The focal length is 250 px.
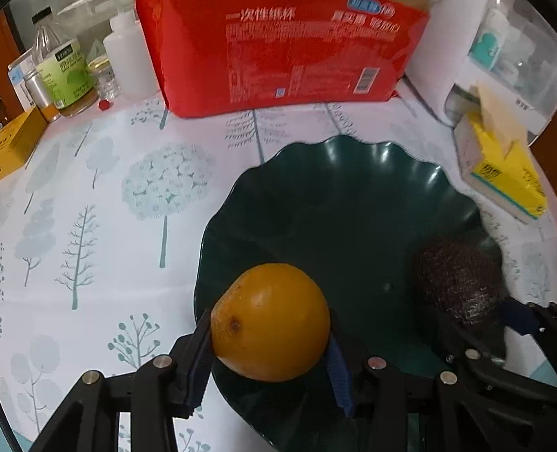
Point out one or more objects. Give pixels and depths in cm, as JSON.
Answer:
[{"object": "orange", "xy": [272, 322], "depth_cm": 8.6}]

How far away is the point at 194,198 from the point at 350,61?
204mm

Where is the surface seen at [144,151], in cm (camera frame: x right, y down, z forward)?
(-13.0, -7.6, 21.4)

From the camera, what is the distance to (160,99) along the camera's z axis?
0.26 m

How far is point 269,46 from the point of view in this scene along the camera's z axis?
17.5 centimetres

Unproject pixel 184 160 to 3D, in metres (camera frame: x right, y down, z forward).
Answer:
(-0.083, -0.061, 0.209)

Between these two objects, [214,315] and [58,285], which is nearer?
[214,315]

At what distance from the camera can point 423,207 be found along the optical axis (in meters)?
0.19

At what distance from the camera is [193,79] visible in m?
0.19

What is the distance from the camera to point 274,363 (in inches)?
3.28

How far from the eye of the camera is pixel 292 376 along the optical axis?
0.09 metres

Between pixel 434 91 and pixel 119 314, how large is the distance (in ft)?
1.37

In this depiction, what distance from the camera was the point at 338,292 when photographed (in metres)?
0.15

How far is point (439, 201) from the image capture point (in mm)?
186

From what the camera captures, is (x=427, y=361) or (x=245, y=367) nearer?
(x=245, y=367)

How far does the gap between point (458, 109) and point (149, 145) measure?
375mm

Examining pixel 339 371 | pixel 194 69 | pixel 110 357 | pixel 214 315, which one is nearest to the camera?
pixel 339 371

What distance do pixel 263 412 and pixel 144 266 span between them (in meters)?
0.12
